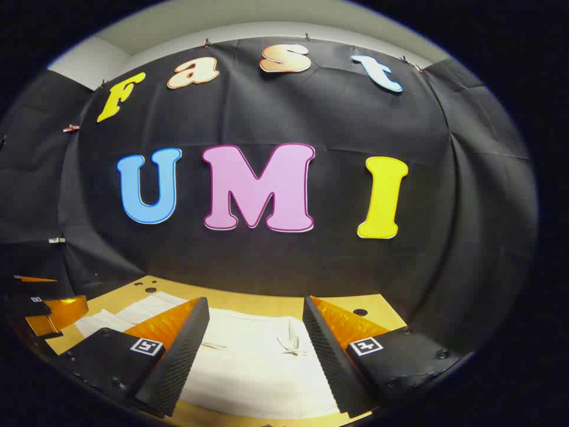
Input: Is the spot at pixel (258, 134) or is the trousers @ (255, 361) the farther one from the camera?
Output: the spot at pixel (258, 134)
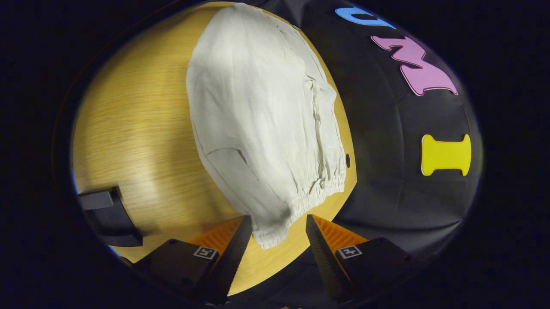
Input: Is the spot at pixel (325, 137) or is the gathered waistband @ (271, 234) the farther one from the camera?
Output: the spot at pixel (325, 137)
